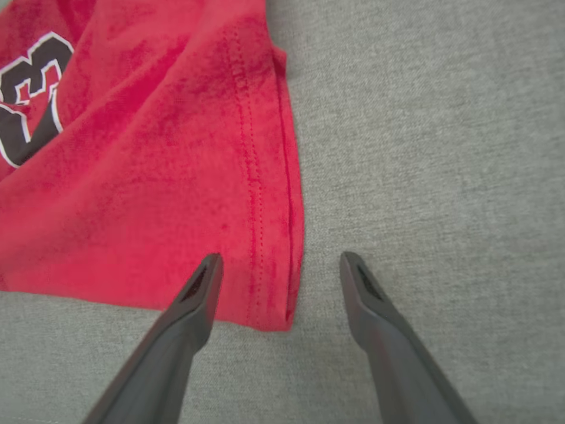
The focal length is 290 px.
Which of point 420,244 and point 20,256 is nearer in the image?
point 420,244

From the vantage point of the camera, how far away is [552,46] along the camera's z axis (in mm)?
97

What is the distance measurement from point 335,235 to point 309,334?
0.038 m

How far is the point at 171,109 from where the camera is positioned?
12.4 cm

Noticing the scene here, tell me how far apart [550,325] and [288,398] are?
0.289ft

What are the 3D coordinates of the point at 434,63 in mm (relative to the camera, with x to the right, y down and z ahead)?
(54, -53, 108)

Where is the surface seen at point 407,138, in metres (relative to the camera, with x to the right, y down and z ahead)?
(0.044, -0.026, 0.105)

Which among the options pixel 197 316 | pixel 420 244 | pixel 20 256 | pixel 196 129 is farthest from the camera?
pixel 20 256

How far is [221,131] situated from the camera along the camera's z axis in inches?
4.86

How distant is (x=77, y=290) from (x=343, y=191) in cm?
14.1

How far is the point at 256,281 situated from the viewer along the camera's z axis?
11.1 centimetres

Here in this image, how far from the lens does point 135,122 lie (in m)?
0.128

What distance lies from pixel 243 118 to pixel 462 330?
108 millimetres

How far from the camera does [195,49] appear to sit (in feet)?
0.384

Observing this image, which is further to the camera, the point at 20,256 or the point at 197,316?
the point at 20,256

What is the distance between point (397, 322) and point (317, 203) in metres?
0.053

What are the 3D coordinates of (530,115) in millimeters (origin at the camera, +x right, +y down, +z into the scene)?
(80, -31, 95)

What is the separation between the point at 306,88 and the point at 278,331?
0.320 feet

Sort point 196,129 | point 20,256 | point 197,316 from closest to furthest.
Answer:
point 197,316 → point 196,129 → point 20,256

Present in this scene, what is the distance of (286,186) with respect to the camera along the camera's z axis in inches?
4.47

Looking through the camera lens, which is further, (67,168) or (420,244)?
(67,168)

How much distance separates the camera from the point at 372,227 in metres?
0.104

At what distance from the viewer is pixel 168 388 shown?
2.39 inches
